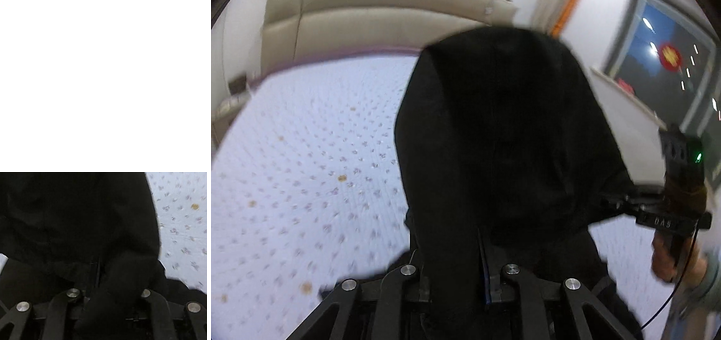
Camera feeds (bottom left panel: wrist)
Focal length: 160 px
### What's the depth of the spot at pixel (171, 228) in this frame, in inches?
14.7

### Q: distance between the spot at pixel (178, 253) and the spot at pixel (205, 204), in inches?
7.0

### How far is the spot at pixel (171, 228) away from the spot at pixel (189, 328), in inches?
13.8

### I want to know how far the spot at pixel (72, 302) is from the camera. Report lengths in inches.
3.3

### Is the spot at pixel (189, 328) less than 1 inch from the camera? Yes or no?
No.

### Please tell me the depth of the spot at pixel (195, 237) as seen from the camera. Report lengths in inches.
13.5

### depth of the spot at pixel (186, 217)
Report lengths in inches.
14.9

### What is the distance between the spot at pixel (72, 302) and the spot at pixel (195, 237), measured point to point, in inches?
13.9

